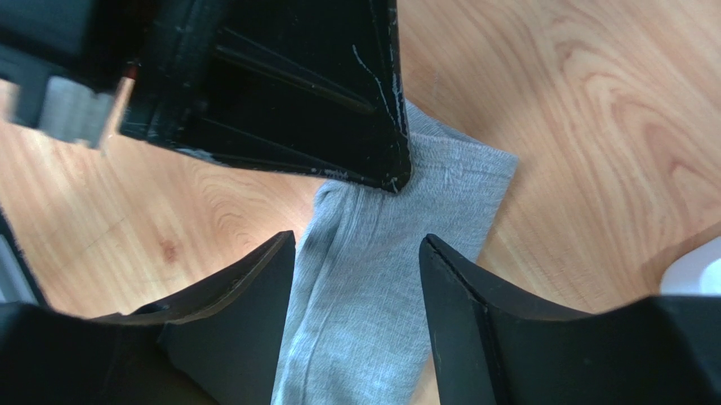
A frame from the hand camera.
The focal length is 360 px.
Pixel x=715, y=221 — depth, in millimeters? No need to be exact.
161 millimeters
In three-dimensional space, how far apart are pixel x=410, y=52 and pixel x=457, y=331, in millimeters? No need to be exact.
157 millimeters
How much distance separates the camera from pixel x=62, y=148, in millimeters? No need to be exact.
268 millimeters
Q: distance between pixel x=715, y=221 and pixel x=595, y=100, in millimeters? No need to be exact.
74 millimeters
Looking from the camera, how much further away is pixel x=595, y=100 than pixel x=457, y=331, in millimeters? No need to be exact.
82 millimeters
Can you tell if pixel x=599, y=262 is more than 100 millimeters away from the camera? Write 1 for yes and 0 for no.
1
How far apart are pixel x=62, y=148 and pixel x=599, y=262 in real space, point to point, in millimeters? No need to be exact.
356 millimeters
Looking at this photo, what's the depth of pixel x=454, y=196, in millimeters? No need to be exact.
187 millimeters
